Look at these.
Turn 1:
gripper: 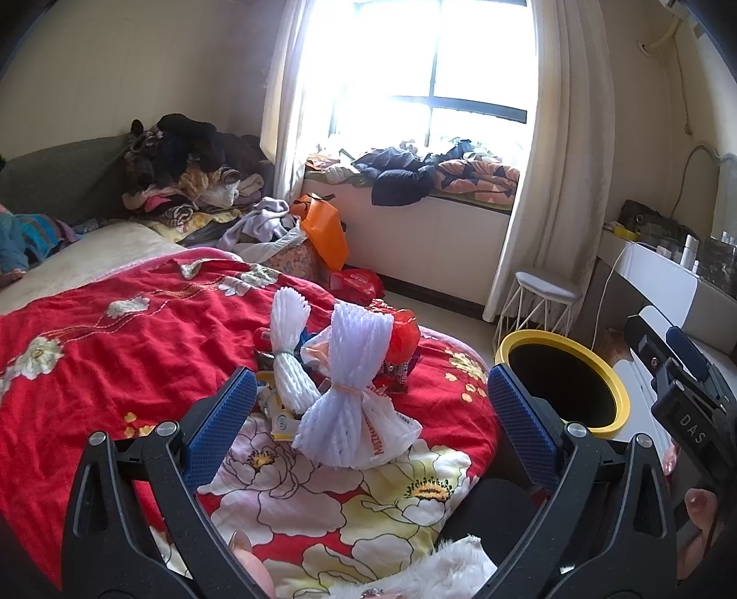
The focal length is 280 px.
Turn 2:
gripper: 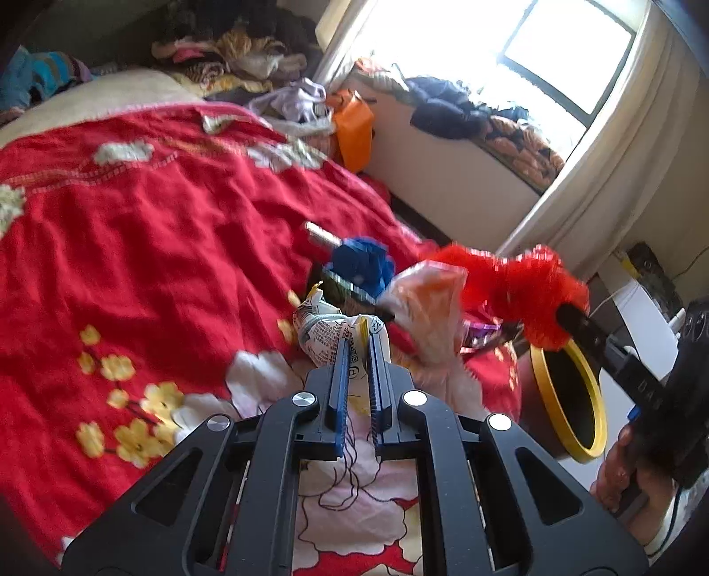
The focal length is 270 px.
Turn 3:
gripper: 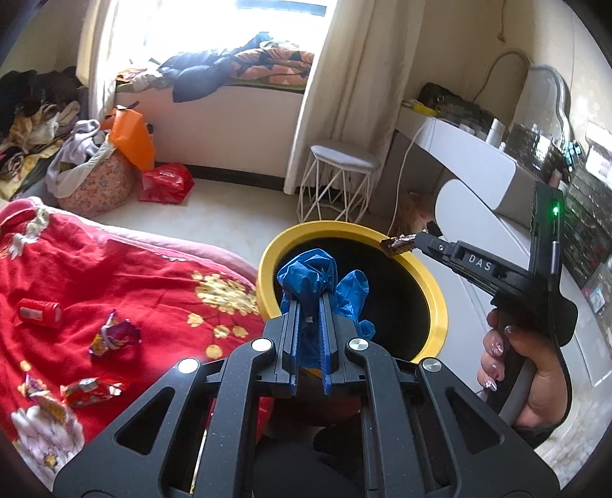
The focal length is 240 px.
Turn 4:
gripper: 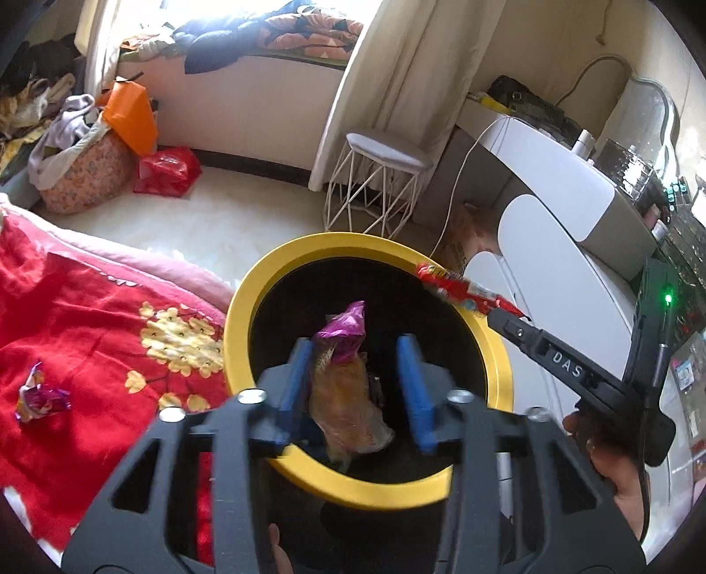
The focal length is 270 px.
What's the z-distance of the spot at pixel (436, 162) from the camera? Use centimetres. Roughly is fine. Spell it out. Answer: One hundred fifteen centimetres.
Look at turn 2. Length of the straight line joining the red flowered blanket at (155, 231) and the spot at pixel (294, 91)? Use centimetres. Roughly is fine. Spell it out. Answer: One hundred thirty-two centimetres.
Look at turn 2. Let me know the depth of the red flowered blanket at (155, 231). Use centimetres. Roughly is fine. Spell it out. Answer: Nineteen centimetres.
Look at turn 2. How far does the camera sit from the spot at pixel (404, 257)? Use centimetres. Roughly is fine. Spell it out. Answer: Thirty-four centimetres.
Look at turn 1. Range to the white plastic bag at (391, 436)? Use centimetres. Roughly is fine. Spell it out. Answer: Twenty-three centimetres.
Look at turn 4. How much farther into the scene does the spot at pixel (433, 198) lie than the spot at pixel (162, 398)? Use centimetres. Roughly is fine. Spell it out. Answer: One hundred sixteen centimetres.
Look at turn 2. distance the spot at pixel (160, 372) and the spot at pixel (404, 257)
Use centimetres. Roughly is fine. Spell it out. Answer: Twenty-nine centimetres.
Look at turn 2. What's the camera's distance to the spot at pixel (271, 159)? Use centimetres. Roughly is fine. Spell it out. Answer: Thirty-nine centimetres.
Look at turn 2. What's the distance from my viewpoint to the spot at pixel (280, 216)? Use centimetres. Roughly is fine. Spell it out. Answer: Thirty centimetres.
